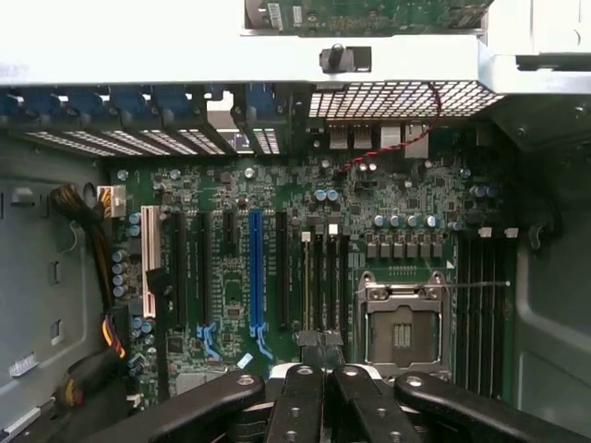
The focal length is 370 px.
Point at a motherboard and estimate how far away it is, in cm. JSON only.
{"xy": [278, 248], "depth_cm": 28.3}
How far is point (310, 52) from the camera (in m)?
0.136
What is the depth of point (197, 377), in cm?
28.8
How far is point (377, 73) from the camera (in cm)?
13.7
